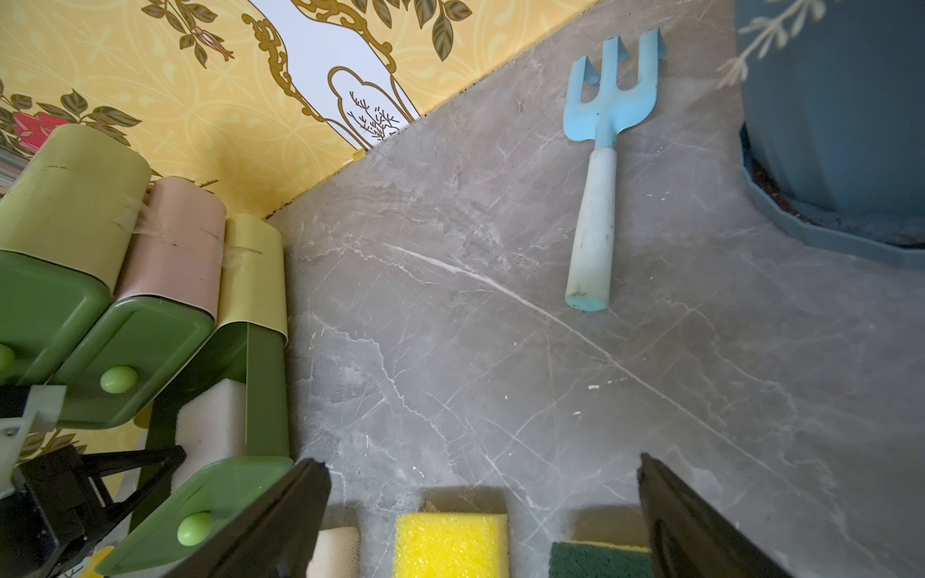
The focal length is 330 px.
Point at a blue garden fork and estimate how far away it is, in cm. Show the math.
Pixel: (618, 109)
Edges: (568, 304), (622, 42)
Span in the image = sqrt((622 - 568)^2 + (304 - 42)^2) = 268 px
Real span ≈ 19.5 cm
Distance = focal length * real span / span in the image = 330 * 19.5 / 268 = 24.0 cm
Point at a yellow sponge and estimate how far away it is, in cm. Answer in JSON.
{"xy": [444, 545], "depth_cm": 18.8}
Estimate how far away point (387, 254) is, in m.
0.355
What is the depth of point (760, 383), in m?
0.156
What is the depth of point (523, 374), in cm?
22.1
